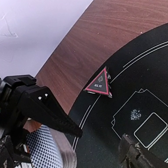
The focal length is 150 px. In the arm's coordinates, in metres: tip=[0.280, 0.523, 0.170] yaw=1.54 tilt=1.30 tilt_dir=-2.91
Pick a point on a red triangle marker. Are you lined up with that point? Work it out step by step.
Red triangle marker: pixel (99, 84)
Spot straight below the gripper: (138, 156)
Offset right in the picture ≈ -0.037 m
Offset up in the picture ≈ 0.149 m
Picture right, in the arm's axes = (cos(yaw), sin(yaw)) = (cos(1.54), sin(1.54)) = (0.031, 1.000)
Picture up, in the arm's axes = (-sin(yaw), cos(yaw)) = (-1.000, 0.031)
Move = offset right × picture right + offset up × picture up = -0.037 × (0.031, 1.000) + 0.149 × (-1.000, 0.031) = (-0.150, -0.032) m
New position = tip + move = (0.280, 0.523) + (-0.150, -0.032) = (0.130, 0.491) m
Length of the move = √((-0.150)² + (-0.032)²) = 0.153 m
Lined up (within 0.02 m)? 0.153 ≥ 0.02, so no
